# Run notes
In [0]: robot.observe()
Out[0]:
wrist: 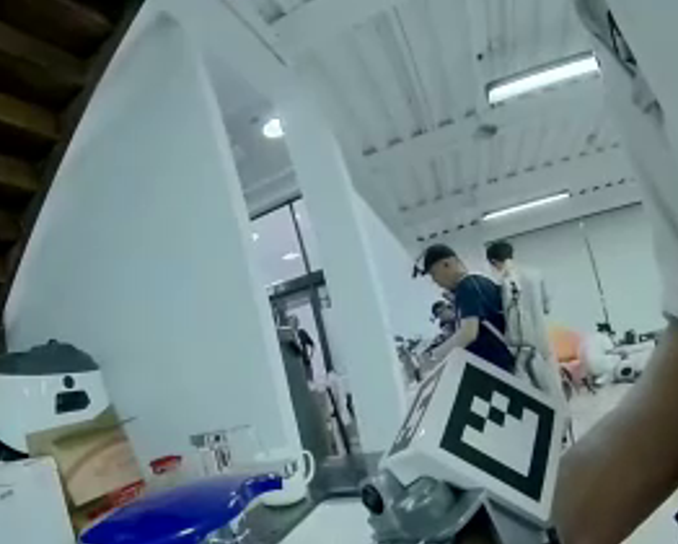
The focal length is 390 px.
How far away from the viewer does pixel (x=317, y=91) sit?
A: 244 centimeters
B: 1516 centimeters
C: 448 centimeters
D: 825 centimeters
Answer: A
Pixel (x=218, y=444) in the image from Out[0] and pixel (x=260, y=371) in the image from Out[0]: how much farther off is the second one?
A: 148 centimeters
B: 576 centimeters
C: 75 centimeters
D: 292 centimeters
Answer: C
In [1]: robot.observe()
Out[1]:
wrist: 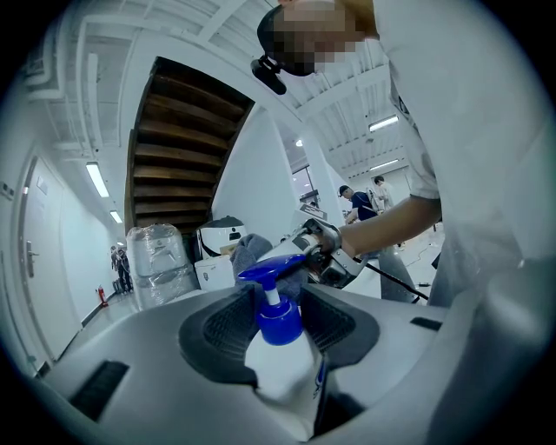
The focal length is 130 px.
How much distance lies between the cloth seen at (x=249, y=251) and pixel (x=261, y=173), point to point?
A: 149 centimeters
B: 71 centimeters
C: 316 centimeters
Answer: A
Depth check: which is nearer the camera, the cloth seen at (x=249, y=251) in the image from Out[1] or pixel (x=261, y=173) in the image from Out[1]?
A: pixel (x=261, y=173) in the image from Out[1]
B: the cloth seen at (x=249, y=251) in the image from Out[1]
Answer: B
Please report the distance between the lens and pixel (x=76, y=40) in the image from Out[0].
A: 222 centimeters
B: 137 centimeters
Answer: B
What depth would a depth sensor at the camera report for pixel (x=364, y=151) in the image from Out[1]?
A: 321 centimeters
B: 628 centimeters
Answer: A
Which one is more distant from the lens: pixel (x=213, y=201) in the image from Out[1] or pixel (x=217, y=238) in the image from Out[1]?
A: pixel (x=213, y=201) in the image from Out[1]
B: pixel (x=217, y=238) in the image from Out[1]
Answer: A
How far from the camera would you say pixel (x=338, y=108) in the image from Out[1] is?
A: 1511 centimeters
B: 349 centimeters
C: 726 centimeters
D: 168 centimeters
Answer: D
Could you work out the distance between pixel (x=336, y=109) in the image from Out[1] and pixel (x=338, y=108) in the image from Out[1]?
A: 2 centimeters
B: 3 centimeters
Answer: B
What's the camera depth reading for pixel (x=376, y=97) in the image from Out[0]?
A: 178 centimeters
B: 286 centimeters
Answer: B
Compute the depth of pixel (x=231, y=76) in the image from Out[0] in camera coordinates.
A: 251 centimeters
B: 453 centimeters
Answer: A
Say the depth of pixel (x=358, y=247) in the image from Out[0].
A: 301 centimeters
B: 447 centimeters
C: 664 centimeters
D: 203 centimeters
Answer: D
